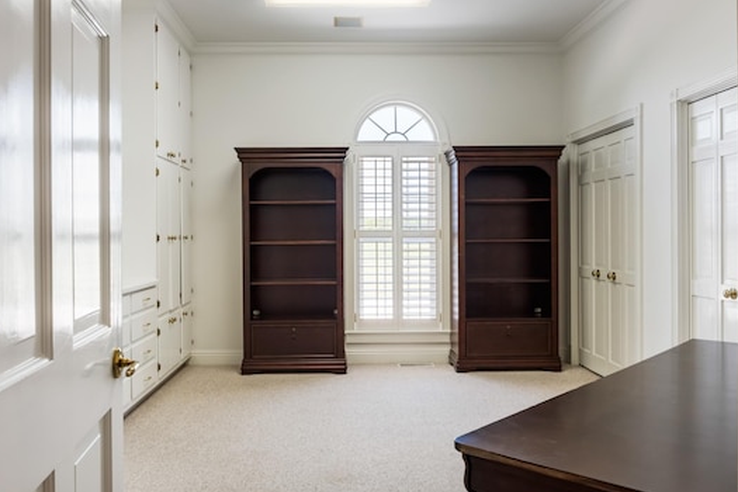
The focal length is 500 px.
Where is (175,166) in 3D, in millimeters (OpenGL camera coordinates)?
(-1685, 688, -4304)

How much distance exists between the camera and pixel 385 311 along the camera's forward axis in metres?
5.02

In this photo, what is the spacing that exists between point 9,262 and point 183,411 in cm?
319

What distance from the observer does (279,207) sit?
4.92 meters

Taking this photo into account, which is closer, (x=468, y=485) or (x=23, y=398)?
(x=23, y=398)

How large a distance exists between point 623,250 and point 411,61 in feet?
8.62

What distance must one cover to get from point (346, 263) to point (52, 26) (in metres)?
4.19

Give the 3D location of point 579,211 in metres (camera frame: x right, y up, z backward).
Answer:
(2.00, 0.32, -4.91)

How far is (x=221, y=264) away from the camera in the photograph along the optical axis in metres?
4.88

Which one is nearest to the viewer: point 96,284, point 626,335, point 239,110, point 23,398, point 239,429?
point 23,398

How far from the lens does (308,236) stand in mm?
4938

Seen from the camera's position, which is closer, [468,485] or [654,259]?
[468,485]

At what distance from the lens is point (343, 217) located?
4788 millimetres

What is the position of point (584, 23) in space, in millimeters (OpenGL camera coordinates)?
(1895, 1969, -4602)

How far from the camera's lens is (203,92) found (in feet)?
15.9

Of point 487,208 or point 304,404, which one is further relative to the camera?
point 487,208

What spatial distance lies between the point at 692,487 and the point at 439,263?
4.15 metres

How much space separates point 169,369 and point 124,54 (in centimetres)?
255

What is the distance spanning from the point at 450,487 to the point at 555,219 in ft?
9.80

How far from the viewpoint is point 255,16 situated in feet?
14.1

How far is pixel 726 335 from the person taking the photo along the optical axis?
3.06 m

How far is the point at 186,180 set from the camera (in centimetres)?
464

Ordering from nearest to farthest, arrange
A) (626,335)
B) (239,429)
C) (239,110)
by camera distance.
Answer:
(239,429)
(626,335)
(239,110)
